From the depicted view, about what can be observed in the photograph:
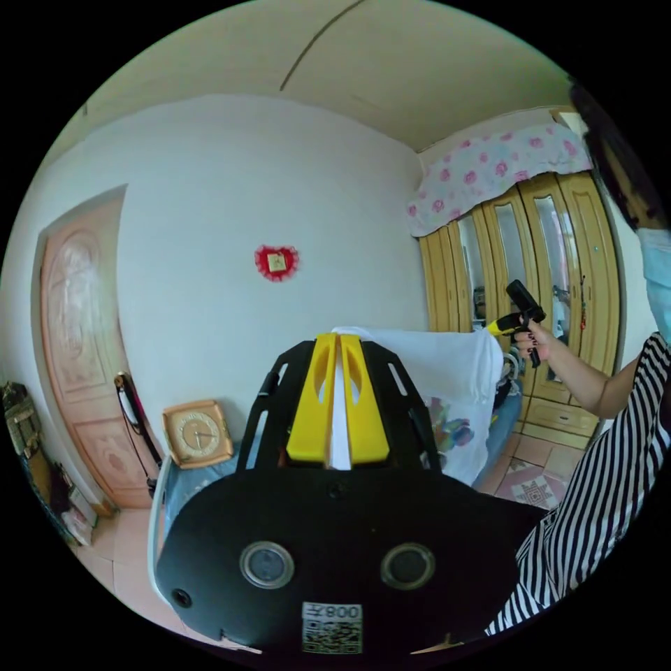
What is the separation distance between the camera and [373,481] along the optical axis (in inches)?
1.94

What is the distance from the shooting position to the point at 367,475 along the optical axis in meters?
0.05

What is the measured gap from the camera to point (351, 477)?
51mm
